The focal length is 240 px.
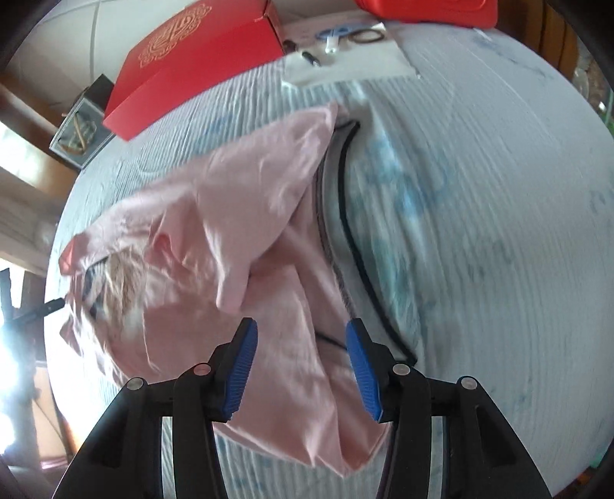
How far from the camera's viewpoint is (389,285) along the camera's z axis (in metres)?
0.16

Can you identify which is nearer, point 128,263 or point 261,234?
point 261,234

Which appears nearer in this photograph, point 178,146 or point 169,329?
point 169,329

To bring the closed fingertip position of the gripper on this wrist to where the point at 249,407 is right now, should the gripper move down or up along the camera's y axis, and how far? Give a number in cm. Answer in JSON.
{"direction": "down", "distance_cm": 7.5}

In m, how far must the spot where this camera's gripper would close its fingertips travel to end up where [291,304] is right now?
0.04

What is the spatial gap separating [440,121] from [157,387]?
0.29 meters

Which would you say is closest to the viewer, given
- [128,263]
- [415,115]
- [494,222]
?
[494,222]

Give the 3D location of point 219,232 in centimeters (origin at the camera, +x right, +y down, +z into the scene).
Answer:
(-7.0, -2.2, 18.5)

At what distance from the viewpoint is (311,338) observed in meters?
0.16

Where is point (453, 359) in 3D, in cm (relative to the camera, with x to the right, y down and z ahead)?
(10.6, 7.1, 13.1)

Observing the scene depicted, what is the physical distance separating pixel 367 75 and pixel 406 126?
0.321 feet

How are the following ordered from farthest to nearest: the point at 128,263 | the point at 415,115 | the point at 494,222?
the point at 128,263
the point at 415,115
the point at 494,222

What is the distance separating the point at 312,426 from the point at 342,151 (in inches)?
8.93

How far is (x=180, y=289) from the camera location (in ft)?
0.66

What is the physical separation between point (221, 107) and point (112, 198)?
29.5 centimetres

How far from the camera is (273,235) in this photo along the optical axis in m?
0.18

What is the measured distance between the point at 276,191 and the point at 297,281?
0.08 metres

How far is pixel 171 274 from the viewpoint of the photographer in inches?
8.02

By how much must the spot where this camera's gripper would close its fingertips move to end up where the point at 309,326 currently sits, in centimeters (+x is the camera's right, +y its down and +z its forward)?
(0.3, 1.0, 3.0)

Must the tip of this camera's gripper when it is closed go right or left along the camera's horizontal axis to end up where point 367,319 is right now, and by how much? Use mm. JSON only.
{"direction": "right", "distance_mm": 43}

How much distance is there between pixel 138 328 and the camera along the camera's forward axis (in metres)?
0.21

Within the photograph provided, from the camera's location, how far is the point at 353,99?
20.6 cm

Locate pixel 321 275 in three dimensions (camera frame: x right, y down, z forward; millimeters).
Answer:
(13, 12, 173)

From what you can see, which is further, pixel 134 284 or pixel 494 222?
pixel 134 284

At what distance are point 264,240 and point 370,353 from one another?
12.3cm

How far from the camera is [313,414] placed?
0.448 ft

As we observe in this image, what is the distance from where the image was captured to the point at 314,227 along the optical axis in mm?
186
